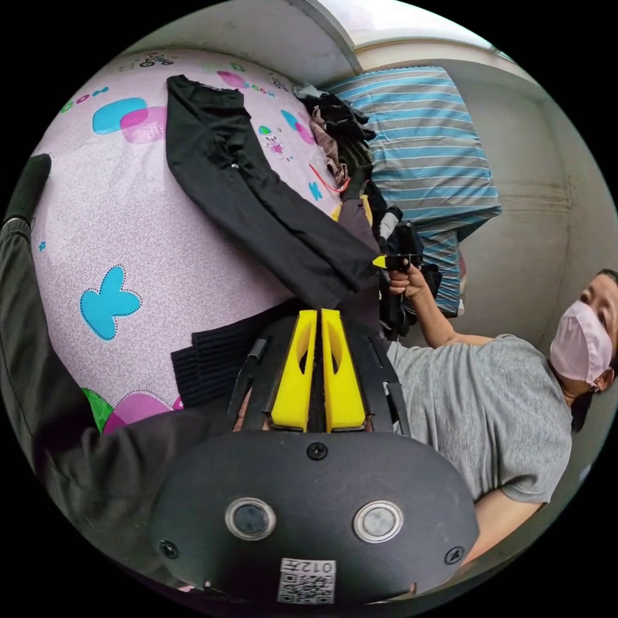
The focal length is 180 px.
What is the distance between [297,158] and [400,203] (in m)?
0.881

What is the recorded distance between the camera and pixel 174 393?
0.727 ft

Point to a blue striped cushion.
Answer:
(425, 148)

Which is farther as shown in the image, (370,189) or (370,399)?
(370,189)

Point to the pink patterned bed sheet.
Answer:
[116, 212]

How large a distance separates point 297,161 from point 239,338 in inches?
25.86

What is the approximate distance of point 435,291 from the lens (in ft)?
4.407

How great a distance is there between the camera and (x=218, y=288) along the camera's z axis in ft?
1.000

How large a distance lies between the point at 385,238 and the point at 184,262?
41.74 inches

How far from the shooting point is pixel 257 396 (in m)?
0.068

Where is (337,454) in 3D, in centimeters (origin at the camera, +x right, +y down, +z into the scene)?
(0.8, 4.3, 4.5)

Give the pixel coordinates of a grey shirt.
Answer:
(489,412)

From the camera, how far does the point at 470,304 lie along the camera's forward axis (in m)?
1.661

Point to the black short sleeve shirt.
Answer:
(257, 193)

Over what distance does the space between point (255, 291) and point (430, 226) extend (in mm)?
1399

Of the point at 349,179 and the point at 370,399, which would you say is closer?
the point at 370,399

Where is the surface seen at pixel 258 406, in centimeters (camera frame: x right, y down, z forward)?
(-2.1, 3.6, 6.5)

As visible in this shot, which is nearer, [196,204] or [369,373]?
[369,373]

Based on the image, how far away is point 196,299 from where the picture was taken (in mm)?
271

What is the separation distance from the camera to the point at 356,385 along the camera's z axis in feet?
0.243

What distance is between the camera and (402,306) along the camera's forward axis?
3.648 ft
